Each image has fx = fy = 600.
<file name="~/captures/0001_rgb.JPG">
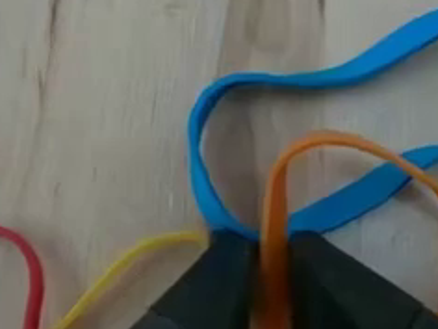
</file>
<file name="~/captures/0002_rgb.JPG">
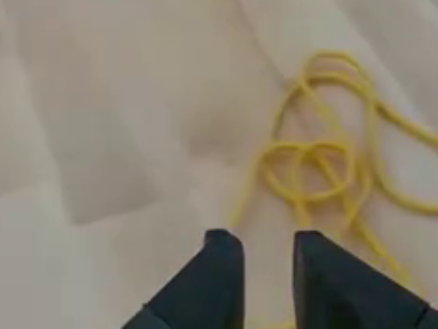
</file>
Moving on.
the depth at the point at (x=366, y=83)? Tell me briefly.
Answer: I'd estimate 9.2in.
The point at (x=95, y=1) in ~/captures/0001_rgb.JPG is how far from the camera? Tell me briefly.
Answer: Depth: 5.0in.
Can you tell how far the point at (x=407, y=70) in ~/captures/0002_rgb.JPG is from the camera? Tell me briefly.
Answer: Depth: 9.5in.
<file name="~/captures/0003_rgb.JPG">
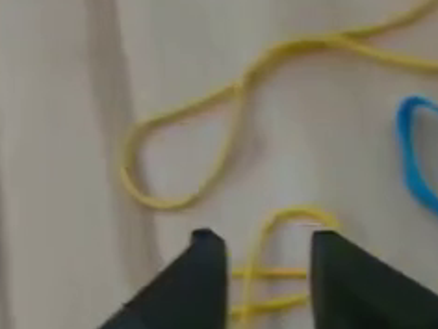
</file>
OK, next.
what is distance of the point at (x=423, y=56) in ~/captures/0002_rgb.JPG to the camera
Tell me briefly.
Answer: It's about 9.7in away.
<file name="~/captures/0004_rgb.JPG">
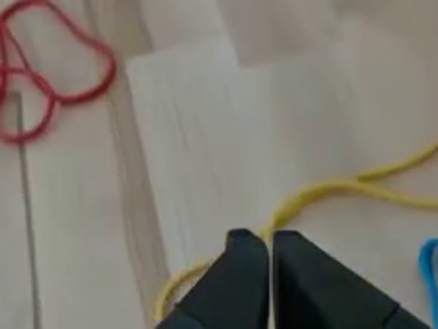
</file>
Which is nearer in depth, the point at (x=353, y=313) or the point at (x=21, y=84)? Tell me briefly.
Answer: The point at (x=353, y=313) is closer to the camera.
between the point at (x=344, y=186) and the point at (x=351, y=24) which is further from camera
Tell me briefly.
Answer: the point at (x=351, y=24)
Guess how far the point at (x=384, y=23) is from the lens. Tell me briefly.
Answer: Estimated at 9.3in.
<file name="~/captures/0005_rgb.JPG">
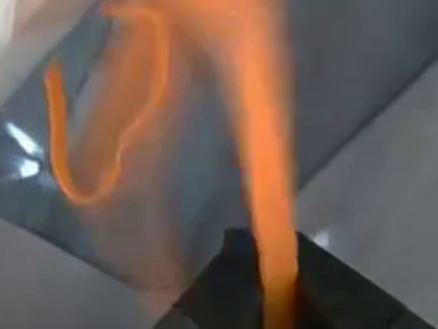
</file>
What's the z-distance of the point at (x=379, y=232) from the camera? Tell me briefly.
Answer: That's 10.8in.
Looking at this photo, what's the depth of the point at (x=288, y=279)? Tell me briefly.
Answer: Roughly 3.4in from the viewpoint.
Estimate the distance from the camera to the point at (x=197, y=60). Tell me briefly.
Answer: It's 7.9in away.
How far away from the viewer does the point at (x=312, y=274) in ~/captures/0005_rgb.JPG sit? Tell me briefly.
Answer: Depth: 3.4in.
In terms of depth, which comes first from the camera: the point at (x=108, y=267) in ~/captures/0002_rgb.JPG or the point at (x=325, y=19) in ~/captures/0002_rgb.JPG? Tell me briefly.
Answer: The point at (x=108, y=267) in ~/captures/0002_rgb.JPG is nearer the lens.
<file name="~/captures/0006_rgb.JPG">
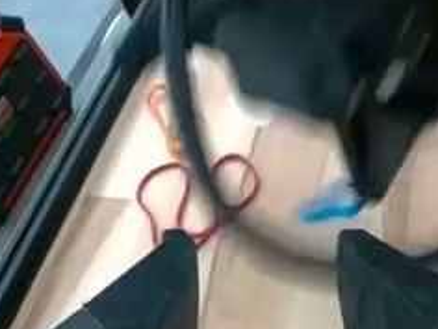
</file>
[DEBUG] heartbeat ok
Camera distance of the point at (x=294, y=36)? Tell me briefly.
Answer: That's 7.7in.
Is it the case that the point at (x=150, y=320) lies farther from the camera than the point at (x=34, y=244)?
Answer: No.
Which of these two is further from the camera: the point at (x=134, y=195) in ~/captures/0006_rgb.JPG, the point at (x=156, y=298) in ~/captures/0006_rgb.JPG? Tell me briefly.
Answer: That's the point at (x=134, y=195) in ~/captures/0006_rgb.JPG.
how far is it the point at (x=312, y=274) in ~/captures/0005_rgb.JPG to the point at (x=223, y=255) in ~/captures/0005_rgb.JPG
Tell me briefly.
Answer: Around 0.6in.
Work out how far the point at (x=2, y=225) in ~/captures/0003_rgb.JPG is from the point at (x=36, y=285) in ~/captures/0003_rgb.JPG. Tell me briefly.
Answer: My estimate is 0.8in.
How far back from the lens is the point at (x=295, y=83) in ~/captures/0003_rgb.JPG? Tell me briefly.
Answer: Looks like 7.4in.
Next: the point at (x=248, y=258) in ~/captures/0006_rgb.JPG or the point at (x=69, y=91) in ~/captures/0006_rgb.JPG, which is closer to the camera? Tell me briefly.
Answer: The point at (x=248, y=258) in ~/captures/0006_rgb.JPG.
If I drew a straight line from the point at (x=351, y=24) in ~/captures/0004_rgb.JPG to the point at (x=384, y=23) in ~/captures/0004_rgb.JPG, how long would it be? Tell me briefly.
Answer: The distance is about 0.5in.
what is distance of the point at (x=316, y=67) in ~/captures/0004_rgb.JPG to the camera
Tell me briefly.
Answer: About 9.0in.
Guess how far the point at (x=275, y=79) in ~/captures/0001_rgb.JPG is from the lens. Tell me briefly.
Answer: Depth: 4.6in.
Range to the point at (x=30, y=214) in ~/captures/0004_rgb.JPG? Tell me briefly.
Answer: Roughly 8.4in from the viewpoint.
